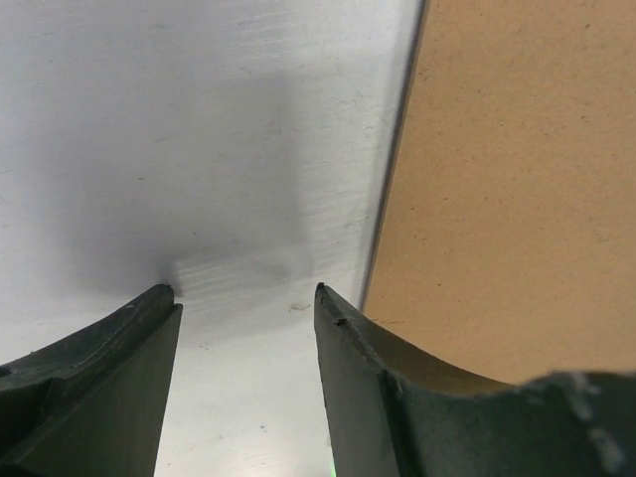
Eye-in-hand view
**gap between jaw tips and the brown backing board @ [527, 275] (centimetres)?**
11.9 centimetres.

